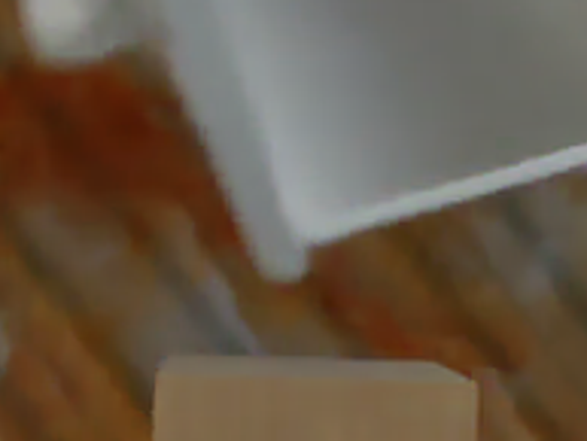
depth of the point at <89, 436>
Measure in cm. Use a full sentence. The depth of the point at <89, 436> is 53 centimetres.
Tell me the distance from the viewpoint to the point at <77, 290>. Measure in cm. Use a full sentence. The point at <77, 290> lies at roughly 53 centimetres from the camera.
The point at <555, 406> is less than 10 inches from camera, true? no
